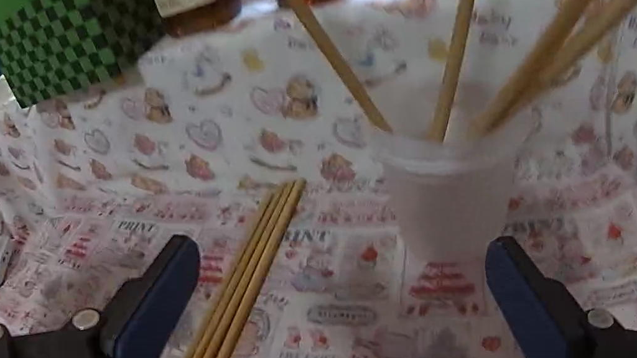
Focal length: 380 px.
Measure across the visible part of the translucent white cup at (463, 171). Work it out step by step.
Actual size ≈ 7.2 cm
Edge pixels: (383, 176), (513, 169)
Size in the image = sqrt((513 - 383)^2 + (176 - 169)^2) = 130 px
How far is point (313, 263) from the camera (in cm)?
25.8
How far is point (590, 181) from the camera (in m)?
0.252
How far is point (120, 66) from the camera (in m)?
0.262
